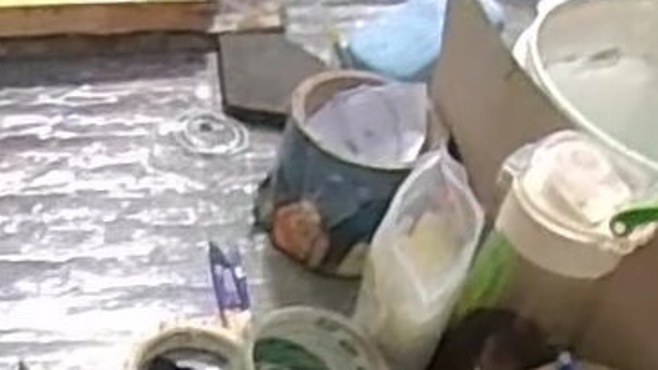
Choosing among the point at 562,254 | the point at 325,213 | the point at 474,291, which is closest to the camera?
the point at 562,254

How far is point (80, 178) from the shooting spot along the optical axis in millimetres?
846

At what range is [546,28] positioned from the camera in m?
0.792

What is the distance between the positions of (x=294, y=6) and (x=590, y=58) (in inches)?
14.16

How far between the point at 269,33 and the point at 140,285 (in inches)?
11.70

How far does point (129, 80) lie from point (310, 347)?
334 millimetres

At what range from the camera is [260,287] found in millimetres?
801

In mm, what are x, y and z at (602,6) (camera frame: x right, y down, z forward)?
(179, -118, 808)

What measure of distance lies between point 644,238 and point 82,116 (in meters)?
0.453

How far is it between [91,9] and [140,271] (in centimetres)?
23.8

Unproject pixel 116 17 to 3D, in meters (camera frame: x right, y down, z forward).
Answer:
(-0.168, -0.133, 0.926)

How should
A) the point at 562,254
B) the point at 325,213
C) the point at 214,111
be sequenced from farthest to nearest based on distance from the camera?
the point at 214,111 > the point at 325,213 > the point at 562,254

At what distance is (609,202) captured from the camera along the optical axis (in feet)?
2.032

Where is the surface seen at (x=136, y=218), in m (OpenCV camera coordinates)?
(-0.136, 0.024, 0.831)

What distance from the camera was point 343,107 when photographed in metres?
0.837

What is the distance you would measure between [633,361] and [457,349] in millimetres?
105

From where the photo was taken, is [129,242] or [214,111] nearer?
[129,242]

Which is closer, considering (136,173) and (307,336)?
(307,336)

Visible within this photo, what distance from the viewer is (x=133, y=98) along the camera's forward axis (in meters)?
0.920

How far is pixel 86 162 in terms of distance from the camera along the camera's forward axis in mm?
861

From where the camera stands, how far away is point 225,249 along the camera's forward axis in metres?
0.815

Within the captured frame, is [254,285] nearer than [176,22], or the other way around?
[254,285]

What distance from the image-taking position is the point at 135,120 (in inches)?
35.44
